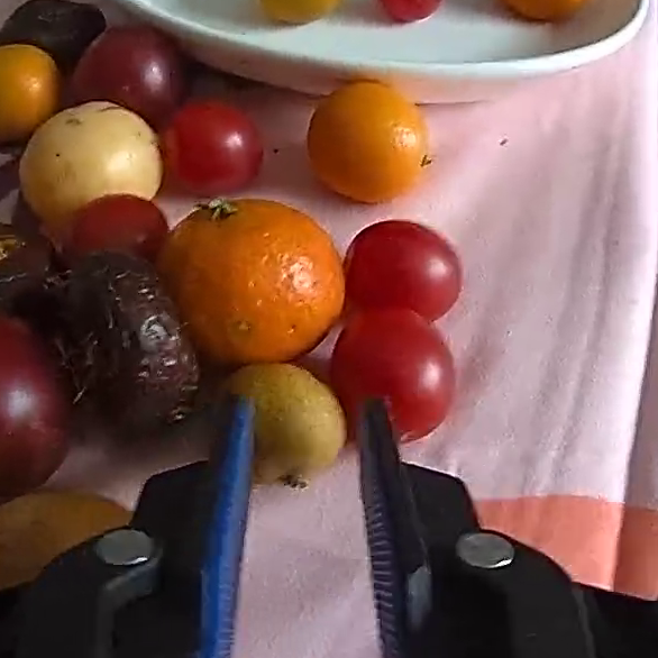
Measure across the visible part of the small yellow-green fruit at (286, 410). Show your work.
Physical size ≈ 2.7 cm
Opposite edges: (270, 364), (311, 479)
Apparent size = sqrt((311 - 270)^2 + (479 - 364)^2) = 122 px
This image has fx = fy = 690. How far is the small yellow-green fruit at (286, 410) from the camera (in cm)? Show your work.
Depth = focal length * physical size / apparent size = 690 * 2.7 / 122 = 15.3 cm
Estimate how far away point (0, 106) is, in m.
0.22
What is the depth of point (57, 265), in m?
0.18
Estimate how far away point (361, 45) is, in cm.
26.8
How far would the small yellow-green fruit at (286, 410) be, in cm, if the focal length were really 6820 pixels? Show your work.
Depth = focal length * physical size / apparent size = 6820 * 2.7 / 122 = 150.9 cm
